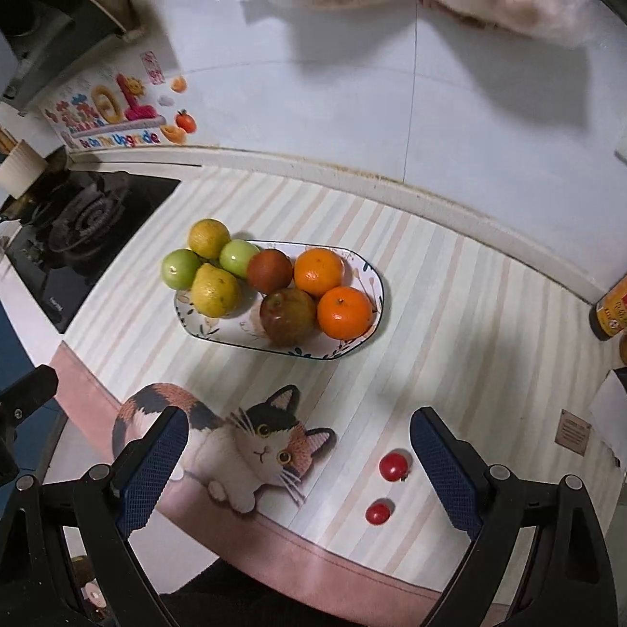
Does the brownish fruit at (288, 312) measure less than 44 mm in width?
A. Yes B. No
B. No
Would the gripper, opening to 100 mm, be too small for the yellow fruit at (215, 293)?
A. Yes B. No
B. No
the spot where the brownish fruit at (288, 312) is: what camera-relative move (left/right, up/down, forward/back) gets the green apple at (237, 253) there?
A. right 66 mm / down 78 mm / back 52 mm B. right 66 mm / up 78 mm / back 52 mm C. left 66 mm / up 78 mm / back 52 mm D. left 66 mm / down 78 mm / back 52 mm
A. right 66 mm / down 78 mm / back 52 mm
